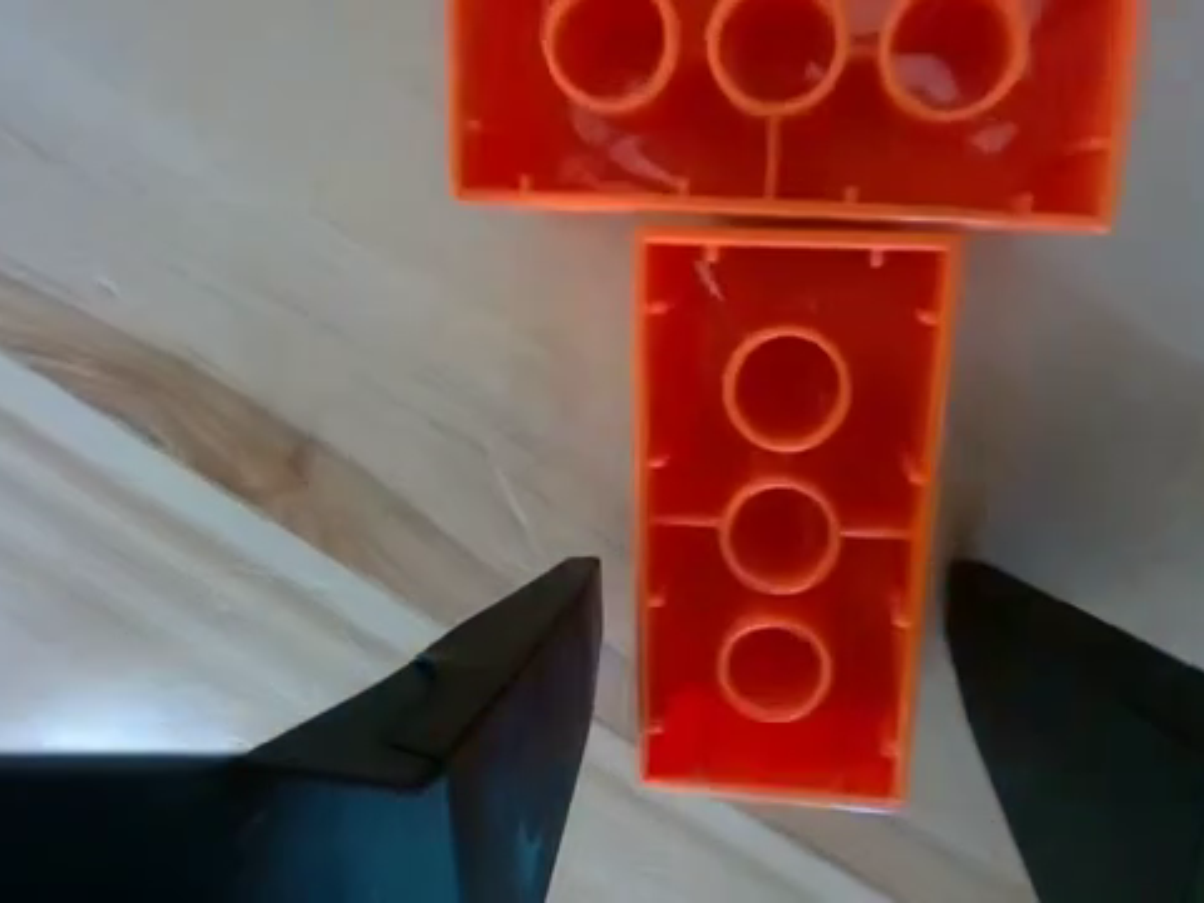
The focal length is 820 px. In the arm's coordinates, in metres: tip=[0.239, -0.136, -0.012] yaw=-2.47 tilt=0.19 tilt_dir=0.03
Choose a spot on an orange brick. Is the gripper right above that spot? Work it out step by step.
Orange brick: pixel (791, 512)
Going straight down, the gripper lands at: (790, 600)
Offset right in the picture ≈ 0.001 m
Offset up in the picture ≈ 0.016 m
Picture right, in the arm's axes = (cos(yaw), sin(yaw)) = (cos(-2.47), sin(-2.47)) = (-0.783, -0.622)
Picture up, in the arm's axes = (-sin(yaw), cos(yaw)) = (0.622, -0.783)
Move = offset right · picture right + offset up · picture up = 0.001 · (-0.783, -0.622) + 0.016 · (0.622, -0.783) = (0.009, -0.013) m
Goal = tip + move = (0.239, -0.136) + (0.009, -0.013) = (0.248, -0.149) m
Length of the move = √(0.009² + (-0.013)²) = 0.016 m
Lined up (within 0.02 m)? 0.016 < 0.02, so yes
